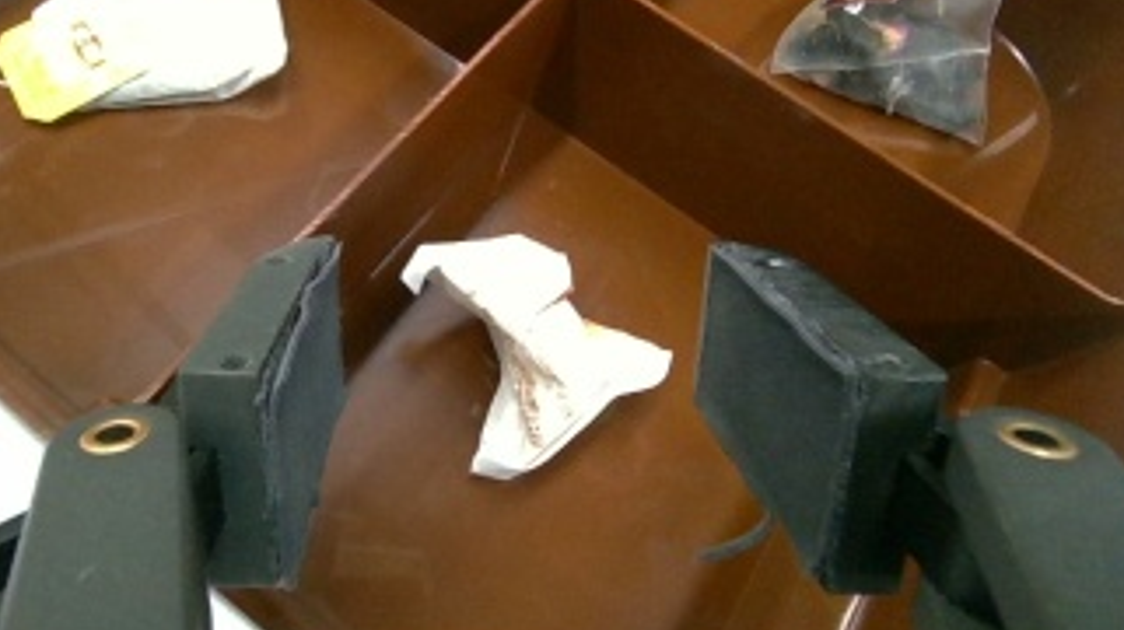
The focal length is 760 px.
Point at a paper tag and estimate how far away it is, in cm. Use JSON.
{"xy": [54, 64], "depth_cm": 17.5}
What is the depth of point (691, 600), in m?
0.150
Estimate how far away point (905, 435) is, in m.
0.068
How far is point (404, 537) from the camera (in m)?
0.148
